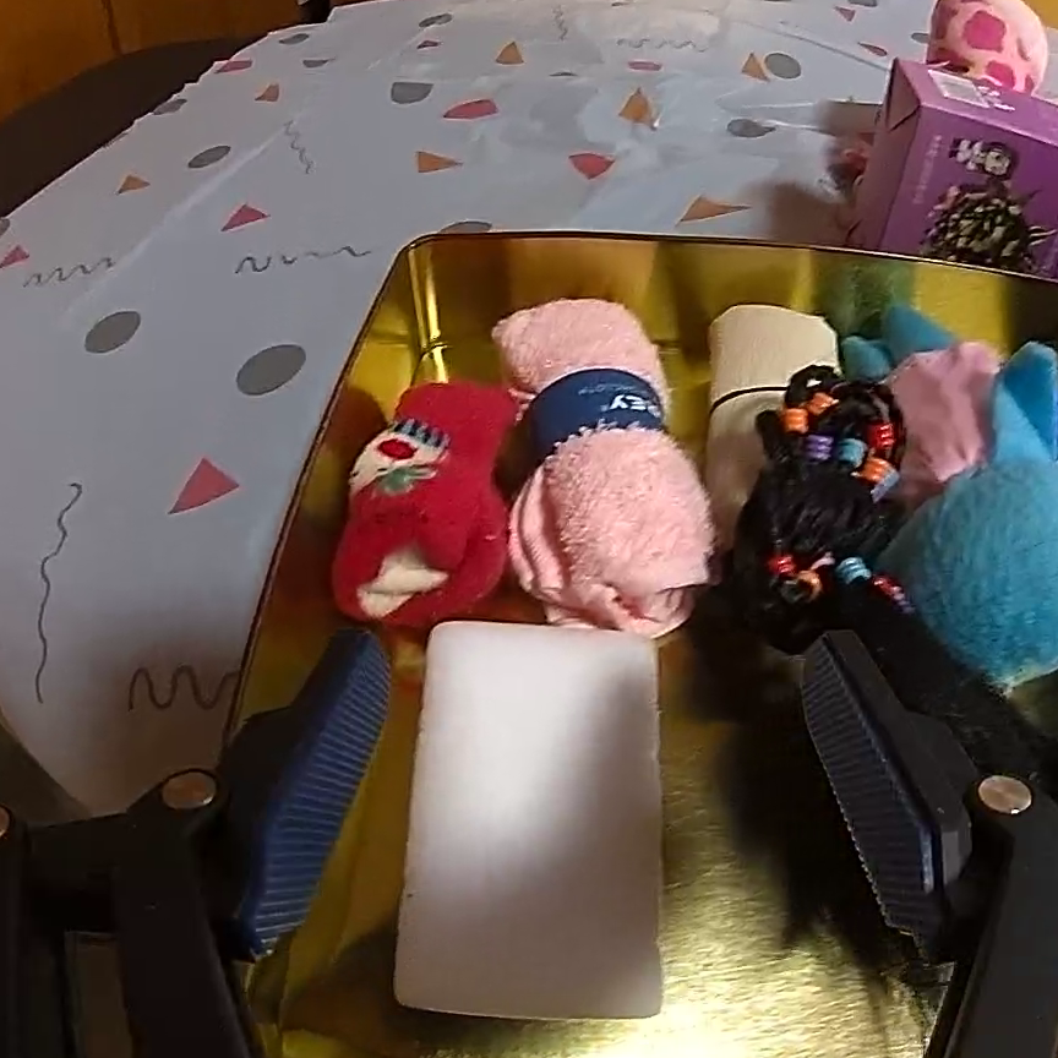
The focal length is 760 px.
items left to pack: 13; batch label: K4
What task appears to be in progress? Picking or placing items in a container
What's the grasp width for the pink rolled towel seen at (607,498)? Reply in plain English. I'd estimate 5cm.
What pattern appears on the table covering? The table covering is printed with scattered triangles, ovals and squiggly lines.
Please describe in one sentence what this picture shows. A two-jawed gripper is positioned over a shiny gold container holding a white block, rolled fabric items, black braided hair with beads and a blue plush item, on a table with a patterned cover.
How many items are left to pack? There are 13 items left to pack.
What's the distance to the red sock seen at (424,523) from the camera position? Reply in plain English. That's 18cm.
